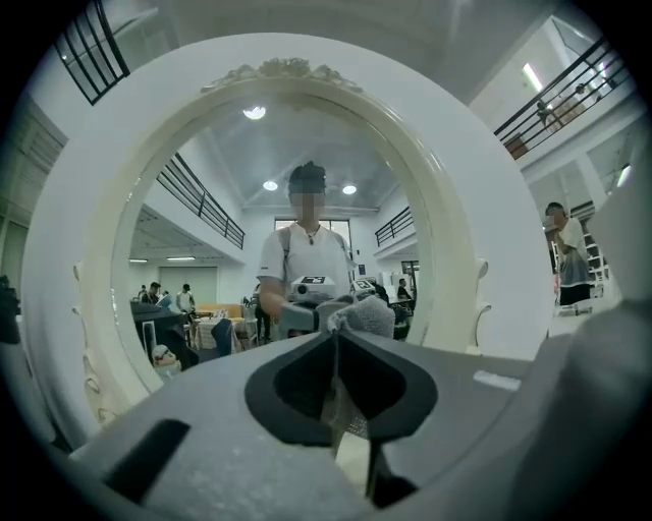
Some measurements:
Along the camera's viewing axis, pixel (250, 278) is 5.53 m out.
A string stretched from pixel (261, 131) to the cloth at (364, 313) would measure 4.61 m.
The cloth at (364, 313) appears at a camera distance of 0.11 m.
